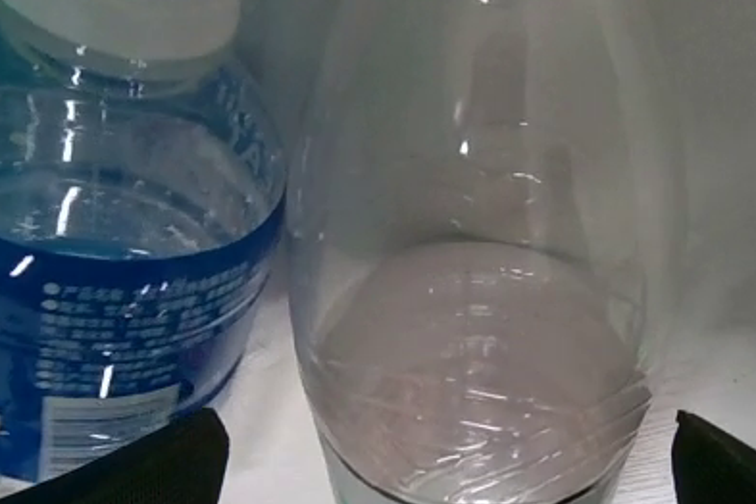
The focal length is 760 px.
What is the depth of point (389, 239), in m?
0.17
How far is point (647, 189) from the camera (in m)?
0.14
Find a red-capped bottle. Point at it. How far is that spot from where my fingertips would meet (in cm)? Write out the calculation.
Where the fingertips would meet: at (447, 428), depth ≈ 14.9 cm
Red-capped bottle: at (485, 218), depth ≈ 15.5 cm
Ahead = object depth - fingertip depth = 15.5 - 14.9 = 0.6 cm
Right of the fingertips ≈ 0.8 cm
Down from the fingertips ≈ -4.2 cm
Total distance = √(ahead² + right² + down²) = √(0.6² + 0.8² + (-4.2)²) = 4.3 cm
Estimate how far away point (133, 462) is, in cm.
11.4
